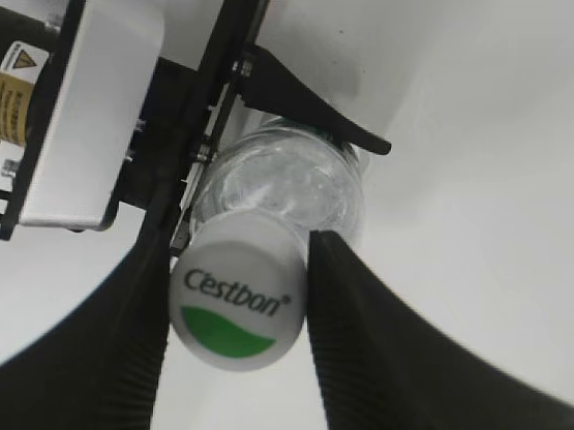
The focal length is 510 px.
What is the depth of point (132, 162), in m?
0.186
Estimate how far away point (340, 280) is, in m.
0.093
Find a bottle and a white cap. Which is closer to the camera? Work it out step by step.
Bottle: pixel (285, 182), depth ≈ 15.3 cm
White cap: pixel (239, 280), depth ≈ 9.7 cm
Depths: 9.7 < 15.3
Closer: white cap
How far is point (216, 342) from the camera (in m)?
0.099
